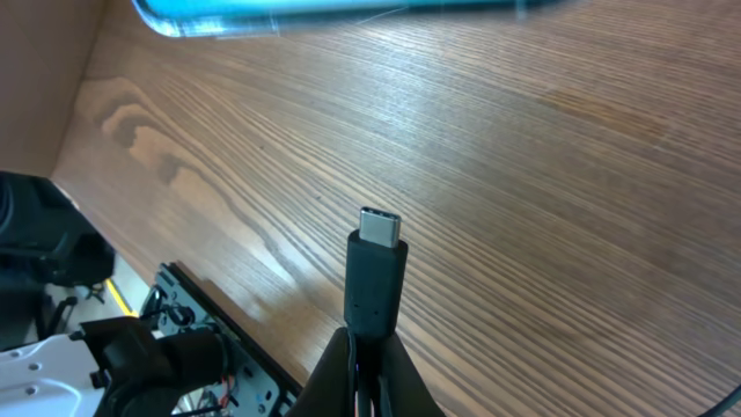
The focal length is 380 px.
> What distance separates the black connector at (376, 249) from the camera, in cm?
About 7.9 centimeters.
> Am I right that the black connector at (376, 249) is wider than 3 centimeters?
No.
